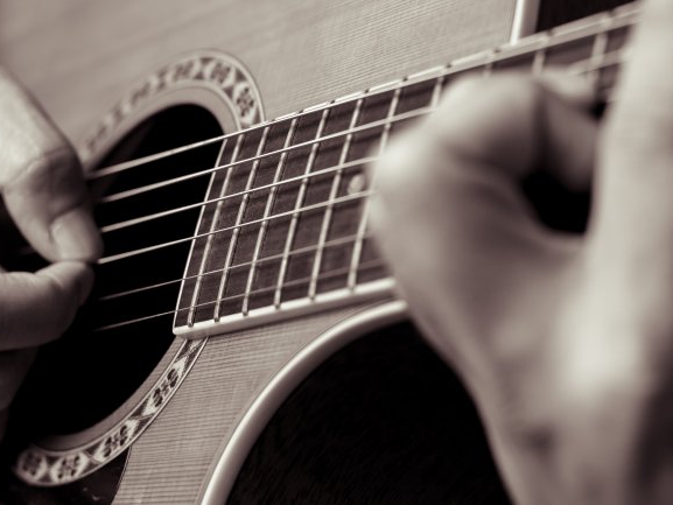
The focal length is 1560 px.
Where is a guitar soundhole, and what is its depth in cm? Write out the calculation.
Position in the image: (127, 281)
Edge pixels: (64, 433), (195, 106)
Apparent size = sqrt((195 - 64)^2 + (433 - 106)^2) = 352 px
True size: about 9.8 cm
Depth = focal length * true size / apparent size = 1560 * 9.8 / 352 = 43.4 cm
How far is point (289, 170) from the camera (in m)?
0.371
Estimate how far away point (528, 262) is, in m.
0.301
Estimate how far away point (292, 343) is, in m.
0.357
